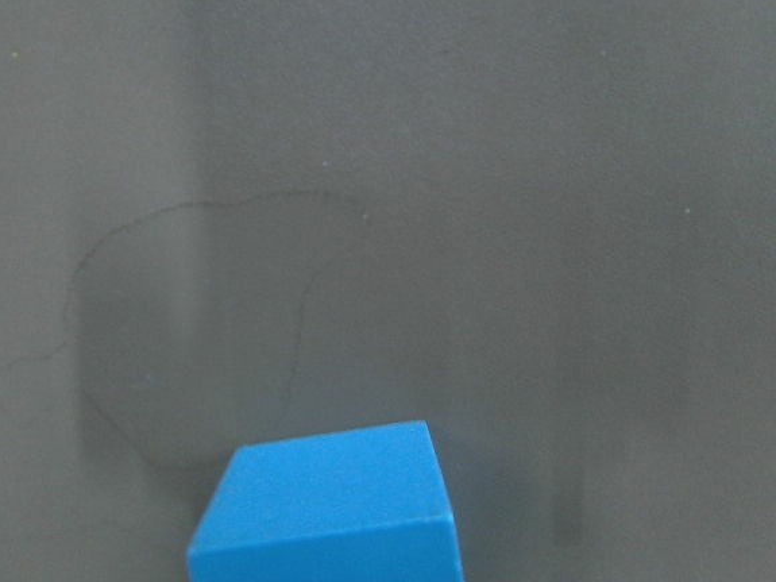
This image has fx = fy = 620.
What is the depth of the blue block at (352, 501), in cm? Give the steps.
Physical span ≈ 5.2 cm
Edges: (211, 501), (448, 501)
Apparent span = 448 − 211 = 237 px
Depth = focal length × physical span ÷ apparent span = 620 × 5.2 ÷ 237 = 13.6 cm
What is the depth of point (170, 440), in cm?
16.7
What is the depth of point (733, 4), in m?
0.155
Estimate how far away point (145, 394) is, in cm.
16.6
